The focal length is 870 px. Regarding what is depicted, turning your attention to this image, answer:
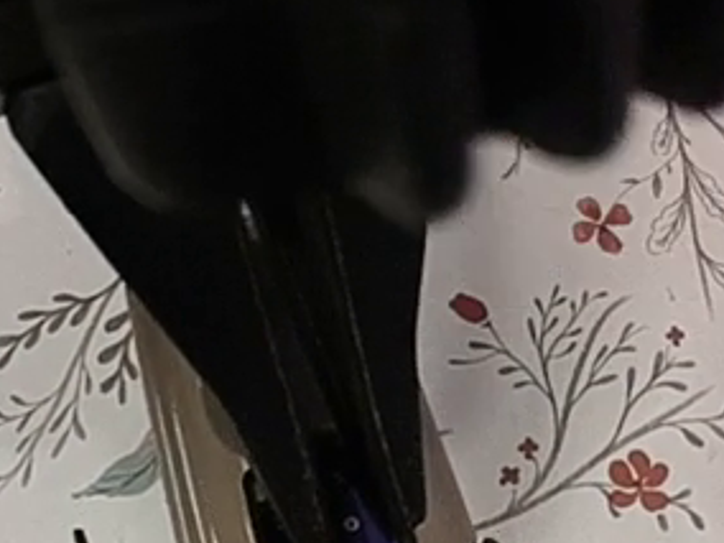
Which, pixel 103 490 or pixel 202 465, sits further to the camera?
pixel 103 490

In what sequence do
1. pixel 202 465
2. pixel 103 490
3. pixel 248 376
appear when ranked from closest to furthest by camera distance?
1. pixel 248 376
2. pixel 202 465
3. pixel 103 490

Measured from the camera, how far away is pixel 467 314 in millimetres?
179

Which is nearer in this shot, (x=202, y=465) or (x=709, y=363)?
(x=202, y=465)

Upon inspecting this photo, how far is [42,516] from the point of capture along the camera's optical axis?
161 mm

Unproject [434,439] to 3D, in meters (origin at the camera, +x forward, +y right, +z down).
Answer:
(0.154, 0.013, 0.030)

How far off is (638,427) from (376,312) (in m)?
0.081

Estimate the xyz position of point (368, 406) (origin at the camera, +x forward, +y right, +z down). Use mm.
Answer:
(115, 1, 18)

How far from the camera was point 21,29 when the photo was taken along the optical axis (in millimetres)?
84

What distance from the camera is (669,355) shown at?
0.171 m

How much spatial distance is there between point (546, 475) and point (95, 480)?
0.286ft

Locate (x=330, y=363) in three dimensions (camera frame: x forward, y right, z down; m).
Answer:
(0.119, -0.004, 0.013)

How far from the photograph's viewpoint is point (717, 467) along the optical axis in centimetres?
15.9

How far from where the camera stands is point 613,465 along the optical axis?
161mm

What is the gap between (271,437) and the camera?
110 millimetres

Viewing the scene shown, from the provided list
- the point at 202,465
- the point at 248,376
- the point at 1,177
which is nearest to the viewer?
the point at 248,376

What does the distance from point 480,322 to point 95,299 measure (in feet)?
0.272

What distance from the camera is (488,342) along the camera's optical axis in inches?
6.92

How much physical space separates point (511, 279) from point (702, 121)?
65 mm

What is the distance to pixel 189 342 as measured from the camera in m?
0.102

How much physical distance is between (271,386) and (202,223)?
24mm

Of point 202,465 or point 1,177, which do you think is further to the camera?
point 1,177
